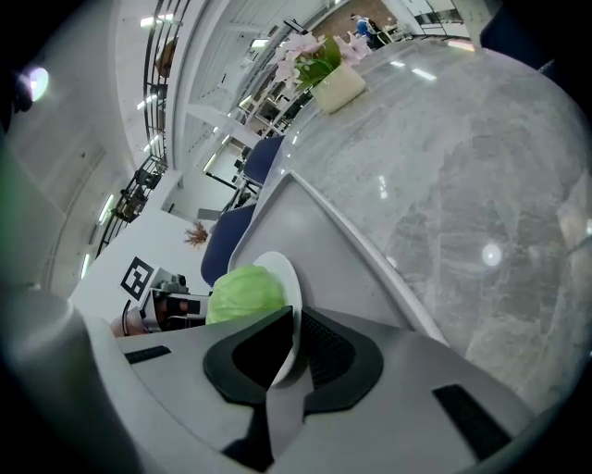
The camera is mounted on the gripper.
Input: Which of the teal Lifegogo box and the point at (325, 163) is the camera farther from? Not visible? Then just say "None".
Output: None
Input: what is distance between the point at (203, 131) and the cabbage near (246, 294)
Not visible? Then just say "None".
Output: 6040 mm.
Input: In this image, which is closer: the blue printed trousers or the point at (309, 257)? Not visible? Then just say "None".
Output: None
Input: Give me the range from the camera to the point at (281, 154).
Output: 527 mm.
